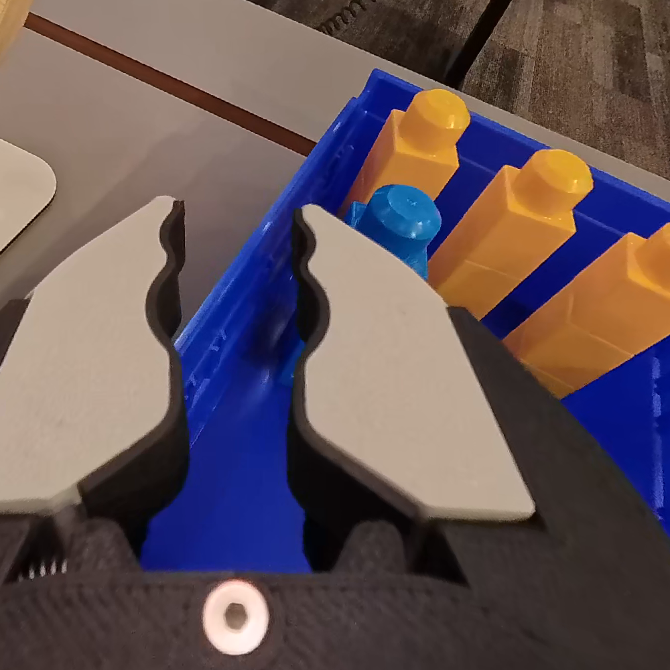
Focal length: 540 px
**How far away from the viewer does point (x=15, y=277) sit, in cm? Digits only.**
27.0

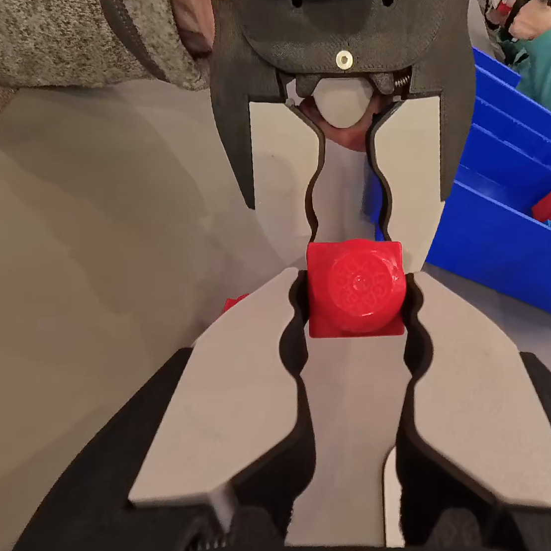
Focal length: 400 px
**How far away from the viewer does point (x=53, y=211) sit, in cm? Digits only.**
29.5

